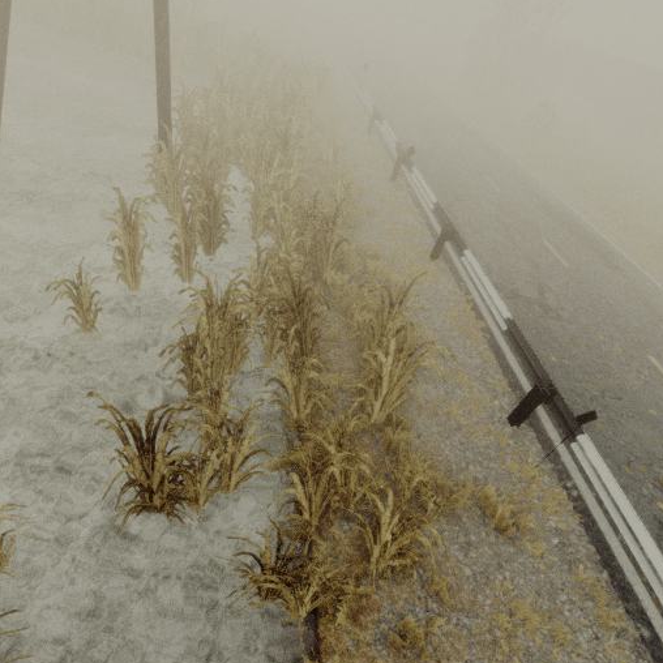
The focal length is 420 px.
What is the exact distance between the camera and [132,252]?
686 centimetres

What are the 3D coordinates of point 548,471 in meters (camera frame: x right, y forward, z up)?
(3.17, 6.00, -2.06)

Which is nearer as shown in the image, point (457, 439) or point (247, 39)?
point (457, 439)

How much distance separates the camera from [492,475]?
587cm

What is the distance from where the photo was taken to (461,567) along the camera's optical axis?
4.74 m

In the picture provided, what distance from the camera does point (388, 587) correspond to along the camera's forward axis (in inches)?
173

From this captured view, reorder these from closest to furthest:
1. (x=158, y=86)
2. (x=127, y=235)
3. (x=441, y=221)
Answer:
(x=127, y=235)
(x=158, y=86)
(x=441, y=221)

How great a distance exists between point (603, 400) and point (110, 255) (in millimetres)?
9559

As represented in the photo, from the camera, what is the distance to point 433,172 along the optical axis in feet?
50.8

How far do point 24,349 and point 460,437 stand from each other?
6500 mm

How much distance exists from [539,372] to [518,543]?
8.78 feet

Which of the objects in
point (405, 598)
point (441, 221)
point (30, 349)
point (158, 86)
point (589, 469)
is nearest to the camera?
point (405, 598)

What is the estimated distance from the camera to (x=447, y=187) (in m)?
14.6

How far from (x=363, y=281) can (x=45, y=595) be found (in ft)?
23.3

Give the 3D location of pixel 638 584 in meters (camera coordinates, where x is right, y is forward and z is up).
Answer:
(3.74, 4.96, -3.08)

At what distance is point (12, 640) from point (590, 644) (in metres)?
5.78

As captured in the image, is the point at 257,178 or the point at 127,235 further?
the point at 257,178

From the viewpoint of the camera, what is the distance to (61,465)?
4873mm

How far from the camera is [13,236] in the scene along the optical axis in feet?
25.6

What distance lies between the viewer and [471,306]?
30.1 feet

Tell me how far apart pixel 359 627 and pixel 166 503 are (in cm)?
235

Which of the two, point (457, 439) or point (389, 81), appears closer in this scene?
point (457, 439)

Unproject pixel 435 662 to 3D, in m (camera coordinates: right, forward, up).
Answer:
(1.01, 3.95, -3.24)
